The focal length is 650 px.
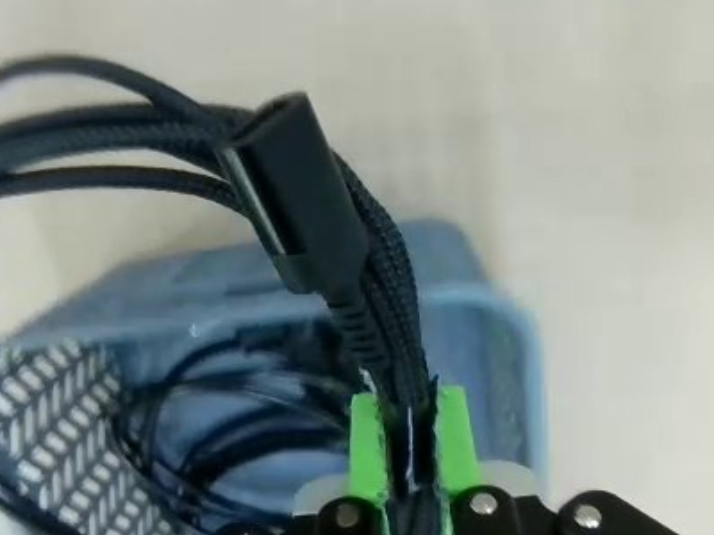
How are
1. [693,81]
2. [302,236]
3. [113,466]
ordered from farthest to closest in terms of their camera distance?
1. [113,466]
2. [693,81]
3. [302,236]

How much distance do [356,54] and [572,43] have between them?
0.101 m

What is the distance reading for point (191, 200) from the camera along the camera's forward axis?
1.044 feet

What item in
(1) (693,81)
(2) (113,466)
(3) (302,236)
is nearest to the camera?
(3) (302,236)

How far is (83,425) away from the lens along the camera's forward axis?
30.4 cm

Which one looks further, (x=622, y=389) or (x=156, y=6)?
(x=622, y=389)

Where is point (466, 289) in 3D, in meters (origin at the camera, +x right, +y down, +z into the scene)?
(0.032, 0.006, 0.188)

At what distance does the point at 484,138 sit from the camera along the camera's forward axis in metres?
0.298

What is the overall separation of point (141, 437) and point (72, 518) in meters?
0.070

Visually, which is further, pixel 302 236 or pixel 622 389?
pixel 622 389

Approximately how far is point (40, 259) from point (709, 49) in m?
0.371

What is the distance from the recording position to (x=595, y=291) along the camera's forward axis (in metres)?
0.318

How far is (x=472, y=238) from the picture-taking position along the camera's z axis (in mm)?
313

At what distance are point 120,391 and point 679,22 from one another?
1.153 ft

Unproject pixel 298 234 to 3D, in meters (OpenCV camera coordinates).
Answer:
(-0.009, -0.005, 0.106)

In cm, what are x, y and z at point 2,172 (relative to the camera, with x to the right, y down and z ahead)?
(-7.5, -2.1, 12.3)

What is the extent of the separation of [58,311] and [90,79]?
0.125 meters

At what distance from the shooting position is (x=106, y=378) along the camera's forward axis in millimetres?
333

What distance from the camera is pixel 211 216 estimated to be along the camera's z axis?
0.321m

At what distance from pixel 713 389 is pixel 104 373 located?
13.52 inches

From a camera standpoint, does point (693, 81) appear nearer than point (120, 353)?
Yes

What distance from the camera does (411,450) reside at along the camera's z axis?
0.141m

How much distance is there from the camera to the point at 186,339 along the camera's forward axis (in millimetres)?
334
